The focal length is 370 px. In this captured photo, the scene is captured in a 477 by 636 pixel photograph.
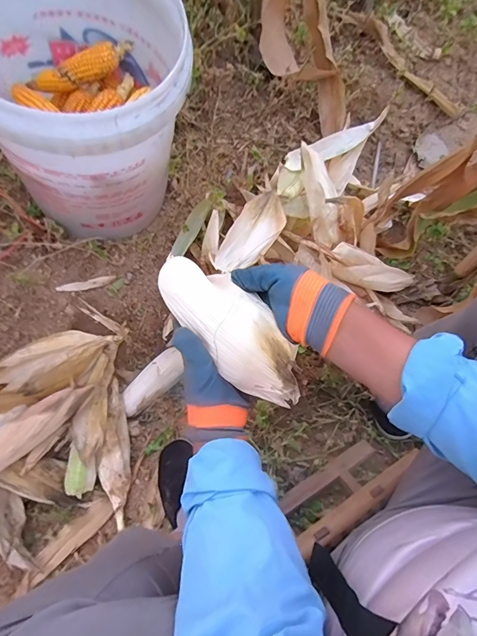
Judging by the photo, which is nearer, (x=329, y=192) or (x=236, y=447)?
(x=236, y=447)

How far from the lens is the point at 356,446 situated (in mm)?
671

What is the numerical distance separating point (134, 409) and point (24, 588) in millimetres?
316

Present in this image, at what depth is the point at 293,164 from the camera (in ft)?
2.646

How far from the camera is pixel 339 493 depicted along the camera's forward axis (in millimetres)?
651

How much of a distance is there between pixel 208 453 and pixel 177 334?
0.123m

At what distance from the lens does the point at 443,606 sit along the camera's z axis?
0.740 feet

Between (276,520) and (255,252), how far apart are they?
439mm

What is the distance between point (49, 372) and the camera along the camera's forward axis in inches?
25.90

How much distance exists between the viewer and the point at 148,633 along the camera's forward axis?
30.4 centimetres

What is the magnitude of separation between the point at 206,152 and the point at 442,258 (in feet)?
1.948

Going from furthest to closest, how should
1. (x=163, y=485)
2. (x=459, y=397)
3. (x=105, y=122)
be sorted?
(x=163, y=485) > (x=105, y=122) > (x=459, y=397)

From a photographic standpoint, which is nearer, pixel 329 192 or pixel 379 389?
pixel 379 389

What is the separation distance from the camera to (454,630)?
21.8 centimetres

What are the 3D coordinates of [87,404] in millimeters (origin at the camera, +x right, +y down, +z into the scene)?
(-284, 163, 699)

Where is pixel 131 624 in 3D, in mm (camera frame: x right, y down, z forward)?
(-86, 247, 301)

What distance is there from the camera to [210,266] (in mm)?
658

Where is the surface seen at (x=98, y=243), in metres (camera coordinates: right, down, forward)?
(-0.281, -0.150, 0.746)

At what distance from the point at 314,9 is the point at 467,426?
815 millimetres

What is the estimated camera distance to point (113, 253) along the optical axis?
0.764 meters

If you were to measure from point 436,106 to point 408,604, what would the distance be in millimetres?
1237

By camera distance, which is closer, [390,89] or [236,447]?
[236,447]

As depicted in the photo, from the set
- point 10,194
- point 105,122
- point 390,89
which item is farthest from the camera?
point 390,89
